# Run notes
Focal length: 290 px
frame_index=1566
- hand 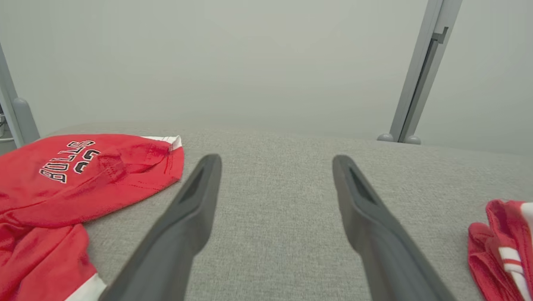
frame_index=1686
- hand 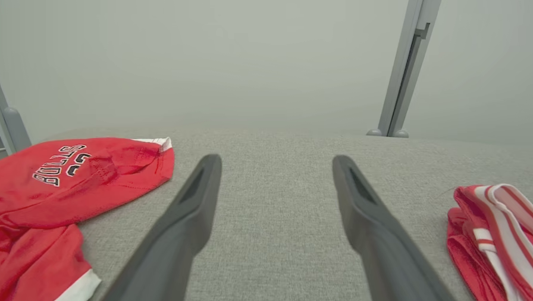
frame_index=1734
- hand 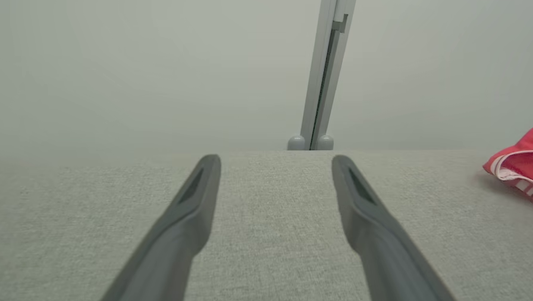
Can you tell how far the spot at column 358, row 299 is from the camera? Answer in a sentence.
It's roughly 175 mm from the lens.

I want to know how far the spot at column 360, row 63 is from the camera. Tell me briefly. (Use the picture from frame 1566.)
Depth: 635 mm.

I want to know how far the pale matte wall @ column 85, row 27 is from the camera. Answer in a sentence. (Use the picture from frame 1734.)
The camera is 492 mm from the pale matte wall @ column 85, row 27.

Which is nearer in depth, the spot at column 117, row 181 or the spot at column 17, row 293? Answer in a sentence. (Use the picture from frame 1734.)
The spot at column 17, row 293 is closest.

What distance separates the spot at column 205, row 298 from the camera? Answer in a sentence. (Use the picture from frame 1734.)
It's about 173 mm away.

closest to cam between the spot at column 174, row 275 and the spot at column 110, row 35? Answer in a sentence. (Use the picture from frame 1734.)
The spot at column 174, row 275 is nearer the lens.

